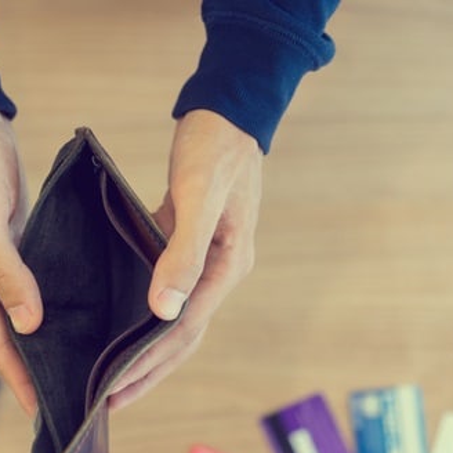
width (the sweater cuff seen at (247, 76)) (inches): 3.5
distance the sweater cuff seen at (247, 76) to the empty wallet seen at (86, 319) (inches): 7.6
